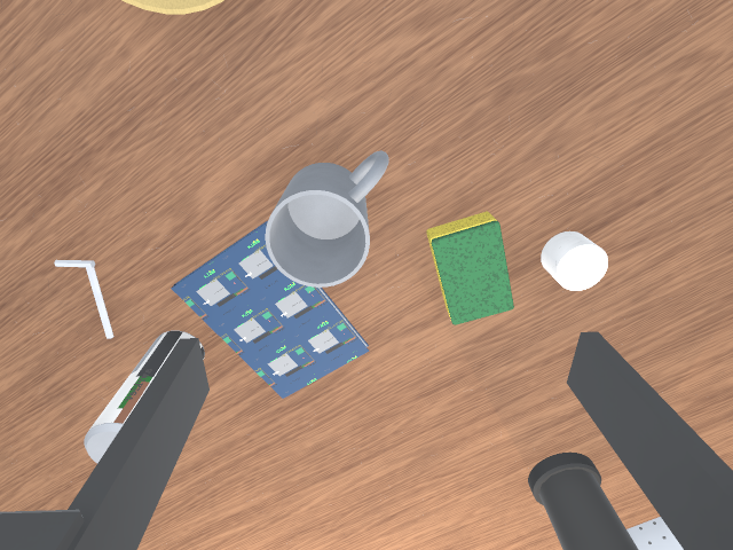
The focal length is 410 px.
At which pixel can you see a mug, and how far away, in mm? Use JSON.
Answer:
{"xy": [324, 224], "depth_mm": 377}

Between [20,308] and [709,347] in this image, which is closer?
[20,308]

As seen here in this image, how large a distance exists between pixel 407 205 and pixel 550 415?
0.329 metres

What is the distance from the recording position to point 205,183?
362 millimetres

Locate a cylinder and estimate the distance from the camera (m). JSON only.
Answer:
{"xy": [574, 260], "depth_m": 0.367}

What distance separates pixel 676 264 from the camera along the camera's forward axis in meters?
0.412

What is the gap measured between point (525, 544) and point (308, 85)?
70.1 cm

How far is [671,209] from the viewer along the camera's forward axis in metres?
0.386

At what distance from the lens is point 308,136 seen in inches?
13.64

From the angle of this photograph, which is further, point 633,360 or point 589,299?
point 633,360

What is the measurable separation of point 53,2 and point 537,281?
47.1 cm

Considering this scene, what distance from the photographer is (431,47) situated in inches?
12.58

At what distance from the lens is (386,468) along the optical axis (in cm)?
53.5

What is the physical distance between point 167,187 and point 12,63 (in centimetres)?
13.9

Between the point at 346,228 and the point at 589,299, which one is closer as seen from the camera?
the point at 346,228

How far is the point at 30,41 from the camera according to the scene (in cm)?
30.9

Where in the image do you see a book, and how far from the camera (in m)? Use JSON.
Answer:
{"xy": [270, 316], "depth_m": 0.413}

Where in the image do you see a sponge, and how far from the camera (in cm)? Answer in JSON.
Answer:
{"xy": [471, 267], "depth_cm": 37.0}

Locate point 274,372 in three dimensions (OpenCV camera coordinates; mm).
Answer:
(-101, 108, 446)

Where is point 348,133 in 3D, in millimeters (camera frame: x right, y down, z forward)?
(-15, -121, 346)

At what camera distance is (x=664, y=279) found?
420mm

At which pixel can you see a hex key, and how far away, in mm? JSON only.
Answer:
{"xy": [95, 290], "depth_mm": 398}
